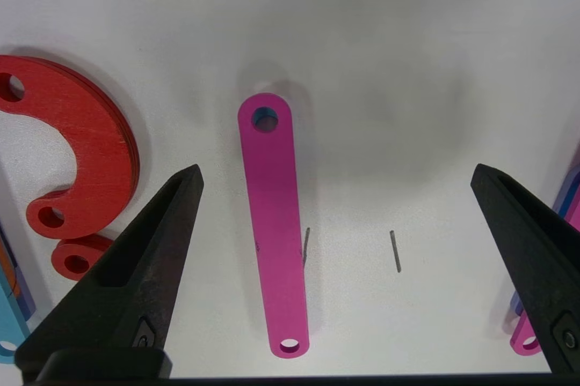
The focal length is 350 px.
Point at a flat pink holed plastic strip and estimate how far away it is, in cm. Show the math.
Position in the image: (275, 224)
Edge pixels: (252, 228), (300, 222)
Size in pixels = √((300 - 252)² + (228 - 222)²) = 48 px
Actual size ≈ 2.0 cm
Distance = focal length · actual size / size in pixels = 350 · 2.0 / 48 = 14.6 cm
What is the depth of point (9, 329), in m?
0.15
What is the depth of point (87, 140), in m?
0.13
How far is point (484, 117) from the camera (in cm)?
14.4
